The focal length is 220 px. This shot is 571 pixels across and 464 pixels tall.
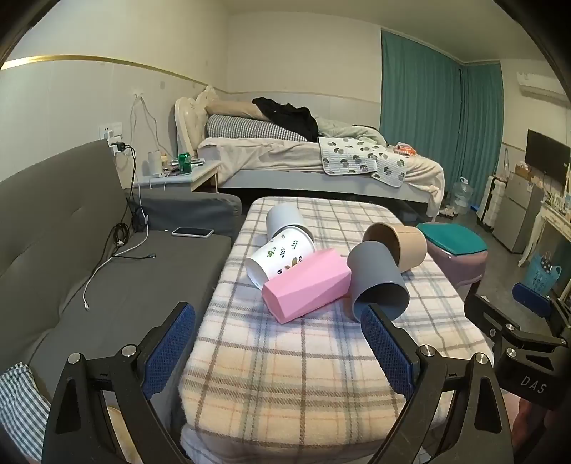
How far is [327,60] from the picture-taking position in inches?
82.75

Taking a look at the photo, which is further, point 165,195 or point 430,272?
point 165,195

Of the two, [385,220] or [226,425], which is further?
[385,220]

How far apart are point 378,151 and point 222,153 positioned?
1.140 m

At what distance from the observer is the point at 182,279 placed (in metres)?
0.600

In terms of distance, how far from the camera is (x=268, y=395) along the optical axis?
0.169m

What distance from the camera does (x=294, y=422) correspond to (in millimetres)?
145

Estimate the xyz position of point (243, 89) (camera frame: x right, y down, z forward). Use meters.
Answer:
(-0.454, -2.071, 2.383)

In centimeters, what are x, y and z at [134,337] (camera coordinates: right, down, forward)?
(-33.8, 22.0, 40.8)

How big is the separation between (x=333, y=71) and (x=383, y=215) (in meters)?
2.801

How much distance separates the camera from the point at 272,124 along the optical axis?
1523 mm

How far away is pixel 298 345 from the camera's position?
0.724 ft

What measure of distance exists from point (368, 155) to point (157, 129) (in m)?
1.439

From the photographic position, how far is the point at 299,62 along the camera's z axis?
2152 mm

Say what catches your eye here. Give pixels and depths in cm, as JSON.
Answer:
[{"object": "pink faceted cup", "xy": [307, 285], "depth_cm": 23.3}, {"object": "grey sofa", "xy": [107, 278], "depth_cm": 56.4}, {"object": "tan cup", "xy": [399, 246], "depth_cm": 26.8}, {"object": "phone", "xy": [192, 232], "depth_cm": 82.8}, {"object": "white leaf-print cup", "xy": [282, 257], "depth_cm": 27.9}, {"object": "plaid-covered table", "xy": [285, 357], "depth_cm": 20.7}]

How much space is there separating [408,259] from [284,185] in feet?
4.268

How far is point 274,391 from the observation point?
0.173 metres

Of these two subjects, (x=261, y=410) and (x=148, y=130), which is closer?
(x=261, y=410)
